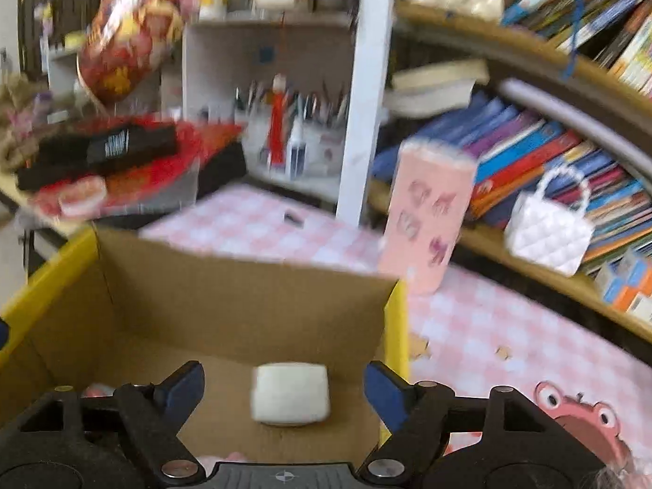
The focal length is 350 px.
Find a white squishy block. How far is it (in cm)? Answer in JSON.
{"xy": [290, 393], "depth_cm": 24.2}
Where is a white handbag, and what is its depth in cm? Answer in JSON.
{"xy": [548, 234], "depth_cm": 35.6}
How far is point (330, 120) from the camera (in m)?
0.621
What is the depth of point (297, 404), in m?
0.237
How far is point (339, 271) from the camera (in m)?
0.217
